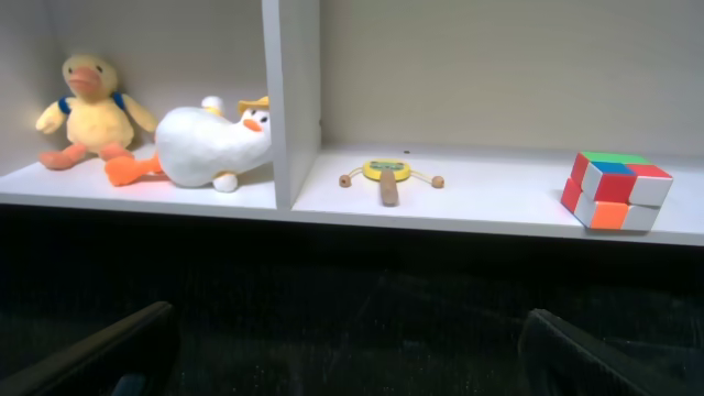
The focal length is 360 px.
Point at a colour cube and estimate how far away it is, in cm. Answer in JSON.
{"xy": [617, 187], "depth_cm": 27.4}
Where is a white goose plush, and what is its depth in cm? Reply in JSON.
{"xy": [211, 149], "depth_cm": 32.3}
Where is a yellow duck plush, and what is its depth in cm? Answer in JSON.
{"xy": [99, 128], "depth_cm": 39.8}
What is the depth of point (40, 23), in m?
0.40
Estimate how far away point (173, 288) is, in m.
0.36
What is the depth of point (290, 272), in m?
0.38
